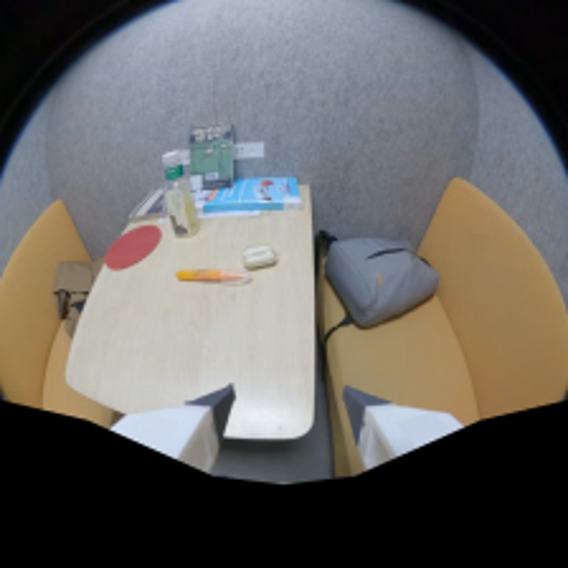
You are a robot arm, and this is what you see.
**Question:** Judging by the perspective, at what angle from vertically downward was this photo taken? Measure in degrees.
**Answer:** 43°.

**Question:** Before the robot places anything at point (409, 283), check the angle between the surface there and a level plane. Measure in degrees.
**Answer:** 51°.

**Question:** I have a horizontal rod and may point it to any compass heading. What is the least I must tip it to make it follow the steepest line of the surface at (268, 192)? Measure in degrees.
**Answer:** 2°.

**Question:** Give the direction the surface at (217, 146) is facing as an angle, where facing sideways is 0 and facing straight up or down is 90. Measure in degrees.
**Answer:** 16°.

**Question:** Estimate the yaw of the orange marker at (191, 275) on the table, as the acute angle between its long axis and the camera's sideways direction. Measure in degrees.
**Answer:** 3°.

